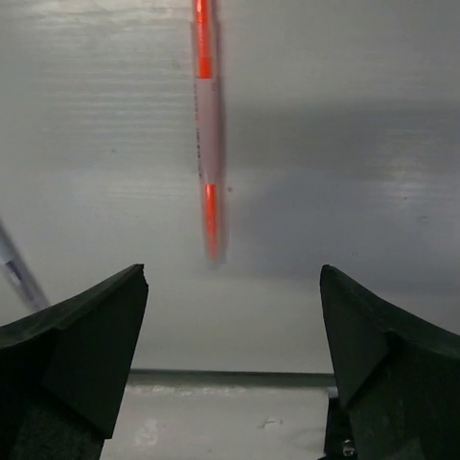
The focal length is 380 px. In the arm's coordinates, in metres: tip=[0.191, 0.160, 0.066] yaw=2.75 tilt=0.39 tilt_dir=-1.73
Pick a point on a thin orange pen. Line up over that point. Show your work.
Thin orange pen: pixel (205, 23)
Spot straight below the gripper: (246, 213)
Offset right in the picture ≈ -0.017 m
Offset up in the picture ≈ 0.088 m
Picture right, in the arm's axes = (cos(yaw), sin(yaw)) = (cos(2.75), sin(2.75)) = (-0.924, 0.382)
Picture up, in the arm's axes = (-sin(yaw), cos(yaw)) = (-0.382, -0.924)
Move = offset right × picture right + offset up × picture up = -0.017 × (-0.924, 0.382) + 0.088 × (-0.382, -0.924) = (-0.018, -0.088) m
Target = tip + move = (0.191, 0.160) + (-0.018, -0.088) = (0.173, 0.072) m
Distance to move = √((-0.018)² + (-0.088)²) = 0.090 m
Lined up already (within 0.02 m)? 0.090 ≥ 0.02, so no
